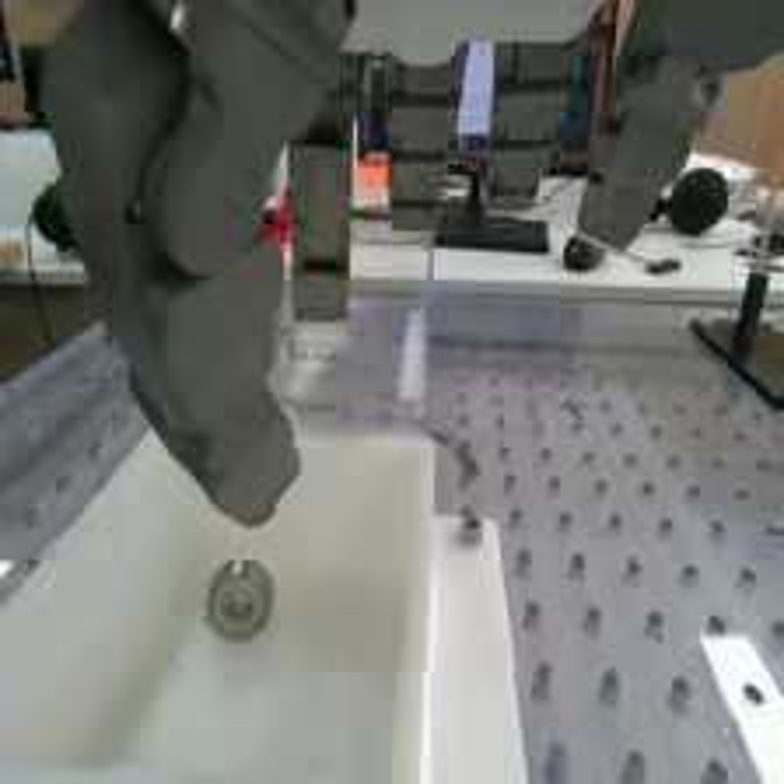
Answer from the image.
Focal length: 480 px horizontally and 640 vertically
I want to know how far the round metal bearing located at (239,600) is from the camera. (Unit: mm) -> 185
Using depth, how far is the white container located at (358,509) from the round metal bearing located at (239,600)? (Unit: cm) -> 5.5
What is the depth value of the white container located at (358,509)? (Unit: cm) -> 17.6
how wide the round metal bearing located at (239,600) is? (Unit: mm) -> 24
